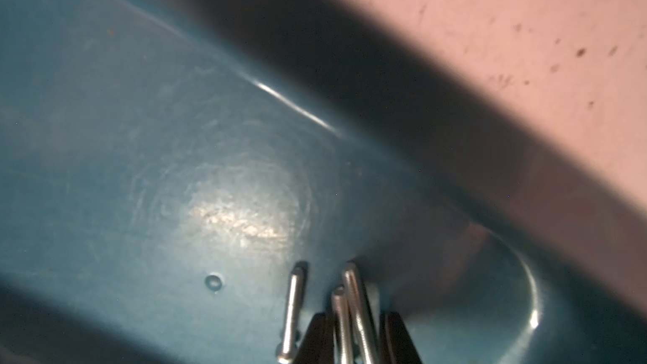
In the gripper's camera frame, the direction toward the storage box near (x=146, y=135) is up.
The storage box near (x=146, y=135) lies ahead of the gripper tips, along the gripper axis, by 0.6 inches.
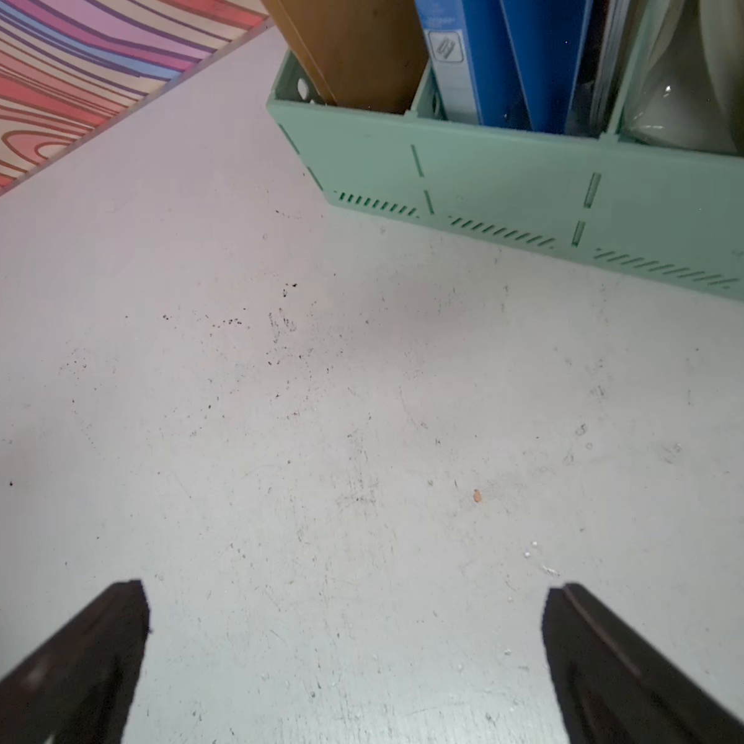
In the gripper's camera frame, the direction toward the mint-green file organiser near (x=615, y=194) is up.
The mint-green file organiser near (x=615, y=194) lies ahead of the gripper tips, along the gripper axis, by 4.8 inches.
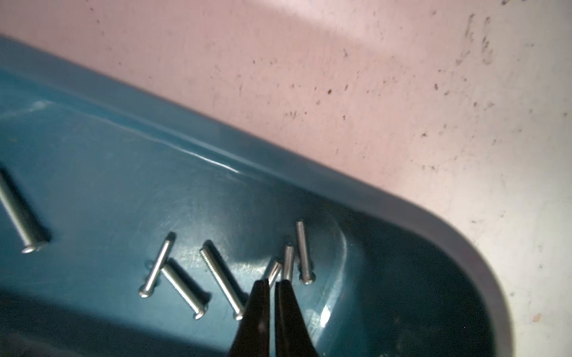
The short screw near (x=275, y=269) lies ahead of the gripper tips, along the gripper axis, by 0.7 inches.
